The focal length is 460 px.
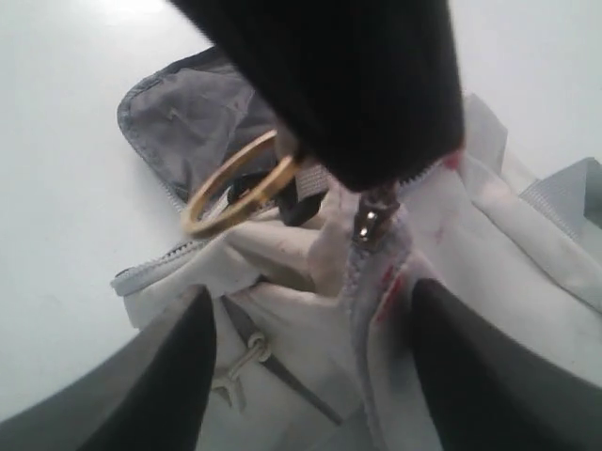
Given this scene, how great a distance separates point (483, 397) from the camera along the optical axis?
0.077 metres

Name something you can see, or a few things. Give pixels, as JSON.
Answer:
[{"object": "brass ring", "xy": [235, 183]}, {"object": "zip slider", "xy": [370, 220]}]

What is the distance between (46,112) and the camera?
1.320 feet

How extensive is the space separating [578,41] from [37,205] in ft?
1.761

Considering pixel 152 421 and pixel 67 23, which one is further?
pixel 67 23

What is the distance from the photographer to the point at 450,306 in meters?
0.099

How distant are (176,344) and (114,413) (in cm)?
2.5

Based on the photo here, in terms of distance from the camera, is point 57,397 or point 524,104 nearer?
point 57,397

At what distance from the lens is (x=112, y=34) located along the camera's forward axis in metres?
0.447

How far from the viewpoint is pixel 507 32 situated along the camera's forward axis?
48.4 centimetres

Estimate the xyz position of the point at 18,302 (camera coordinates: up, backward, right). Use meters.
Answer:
(-0.069, -0.331, -0.199)

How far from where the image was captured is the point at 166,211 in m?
0.367

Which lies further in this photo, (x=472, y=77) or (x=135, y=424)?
(x=472, y=77)

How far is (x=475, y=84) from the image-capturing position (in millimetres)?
448

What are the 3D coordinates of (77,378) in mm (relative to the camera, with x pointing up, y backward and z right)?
(-115, -309, -147)

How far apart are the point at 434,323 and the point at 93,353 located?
0.285 metres

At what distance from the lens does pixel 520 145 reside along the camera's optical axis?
0.419 metres

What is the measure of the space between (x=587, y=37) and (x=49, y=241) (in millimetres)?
548
